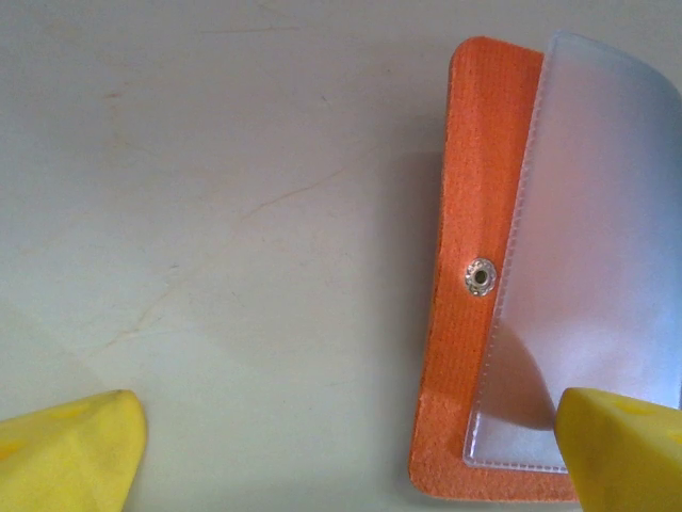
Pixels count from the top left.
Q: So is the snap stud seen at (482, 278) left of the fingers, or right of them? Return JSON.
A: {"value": "right"}
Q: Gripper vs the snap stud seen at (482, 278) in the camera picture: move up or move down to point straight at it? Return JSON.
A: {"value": "up"}
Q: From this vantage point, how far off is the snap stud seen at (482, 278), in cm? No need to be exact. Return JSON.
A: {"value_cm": 9}
